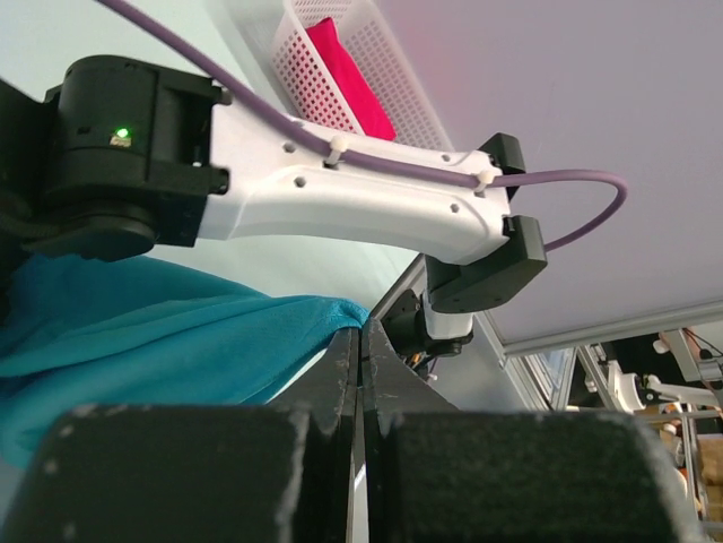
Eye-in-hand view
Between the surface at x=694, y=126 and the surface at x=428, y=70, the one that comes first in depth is the surface at x=694, y=126.
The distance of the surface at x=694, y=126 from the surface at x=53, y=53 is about 824 mm.
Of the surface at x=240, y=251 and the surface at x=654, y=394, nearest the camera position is the surface at x=240, y=251.
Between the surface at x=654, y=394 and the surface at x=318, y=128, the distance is 1545 mm.
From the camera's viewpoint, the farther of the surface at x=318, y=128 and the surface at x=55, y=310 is the surface at x=55, y=310.
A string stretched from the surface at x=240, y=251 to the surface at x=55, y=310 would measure 236 mm.
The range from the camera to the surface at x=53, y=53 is 438 mm.
